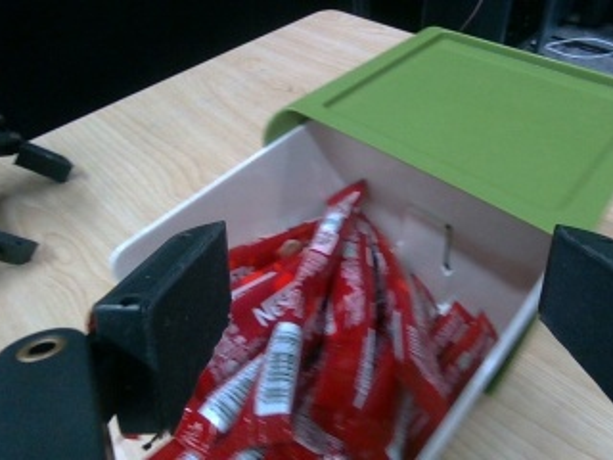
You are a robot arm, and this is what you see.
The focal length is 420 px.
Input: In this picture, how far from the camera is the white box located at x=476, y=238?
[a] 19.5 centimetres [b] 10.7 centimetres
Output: [a] 19.5 centimetres
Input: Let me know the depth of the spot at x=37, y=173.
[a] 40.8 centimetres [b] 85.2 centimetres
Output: [a] 40.8 centimetres
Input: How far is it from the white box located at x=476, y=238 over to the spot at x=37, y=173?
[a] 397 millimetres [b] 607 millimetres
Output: [a] 397 millimetres
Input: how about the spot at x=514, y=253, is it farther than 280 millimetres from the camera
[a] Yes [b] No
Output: [b] No
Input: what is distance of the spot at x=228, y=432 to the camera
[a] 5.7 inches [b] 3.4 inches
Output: [a] 5.7 inches
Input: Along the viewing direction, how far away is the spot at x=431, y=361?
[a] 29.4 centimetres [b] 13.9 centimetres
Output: [b] 13.9 centimetres
